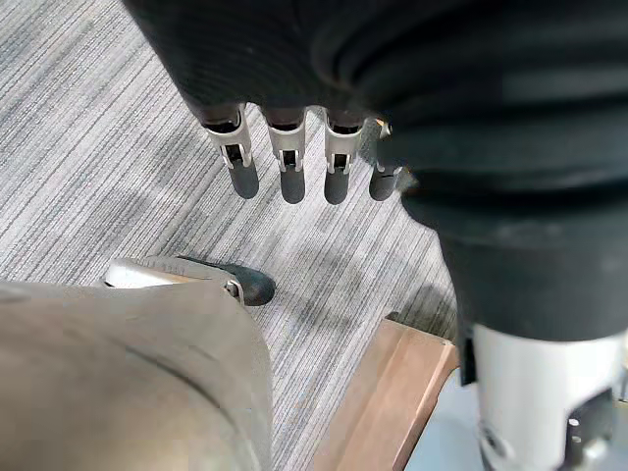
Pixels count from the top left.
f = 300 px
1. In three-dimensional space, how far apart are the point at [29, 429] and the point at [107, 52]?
0.631 metres
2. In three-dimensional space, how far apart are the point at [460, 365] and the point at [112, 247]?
0.549 metres
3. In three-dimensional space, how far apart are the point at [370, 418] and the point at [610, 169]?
0.587 metres
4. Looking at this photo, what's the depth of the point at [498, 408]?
0.081 metres
